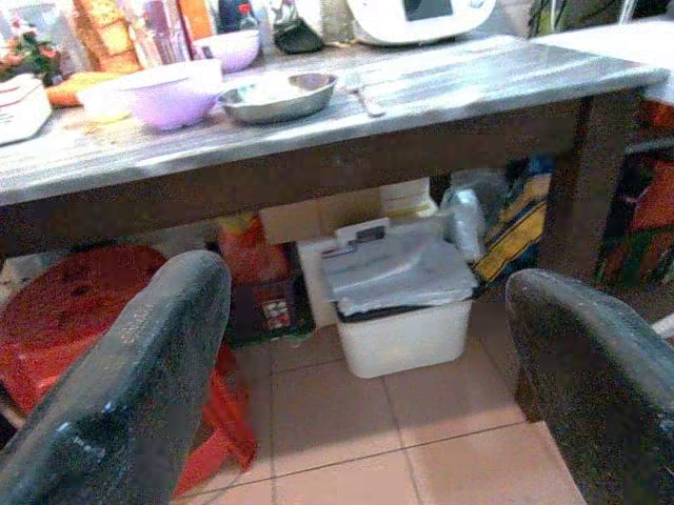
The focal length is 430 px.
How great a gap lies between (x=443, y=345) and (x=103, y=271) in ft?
2.473

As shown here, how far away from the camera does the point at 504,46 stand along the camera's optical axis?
2.337 feet

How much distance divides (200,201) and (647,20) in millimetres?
838

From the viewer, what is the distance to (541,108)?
0.522 metres

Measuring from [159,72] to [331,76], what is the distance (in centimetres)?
24.7

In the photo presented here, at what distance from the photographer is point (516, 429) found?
90.4 cm

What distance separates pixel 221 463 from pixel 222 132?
0.682m

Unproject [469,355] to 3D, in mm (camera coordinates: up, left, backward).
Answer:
(-265, -324, -1088)

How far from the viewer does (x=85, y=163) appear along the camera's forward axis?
1.584 ft

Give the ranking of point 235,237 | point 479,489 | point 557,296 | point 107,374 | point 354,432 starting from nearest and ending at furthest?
1. point 107,374
2. point 557,296
3. point 479,489
4. point 354,432
5. point 235,237

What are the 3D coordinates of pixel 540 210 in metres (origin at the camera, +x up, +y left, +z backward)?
(0.087, -0.430, -0.922)

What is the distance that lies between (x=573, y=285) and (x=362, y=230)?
3.146 feet

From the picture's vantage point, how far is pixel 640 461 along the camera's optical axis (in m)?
0.061

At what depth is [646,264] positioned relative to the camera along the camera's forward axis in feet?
3.649

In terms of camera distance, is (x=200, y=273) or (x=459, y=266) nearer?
(x=200, y=273)

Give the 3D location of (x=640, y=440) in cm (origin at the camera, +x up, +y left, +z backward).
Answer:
(-2.7, -4.2, -6.0)

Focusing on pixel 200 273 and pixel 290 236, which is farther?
pixel 290 236

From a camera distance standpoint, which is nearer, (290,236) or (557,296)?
(557,296)

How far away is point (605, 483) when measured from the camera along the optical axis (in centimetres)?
6.8

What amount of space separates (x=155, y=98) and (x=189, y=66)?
0.126 meters

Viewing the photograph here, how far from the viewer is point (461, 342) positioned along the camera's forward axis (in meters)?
1.043

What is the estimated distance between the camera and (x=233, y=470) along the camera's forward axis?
91.4 cm

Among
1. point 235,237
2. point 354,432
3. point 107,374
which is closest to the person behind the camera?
point 107,374
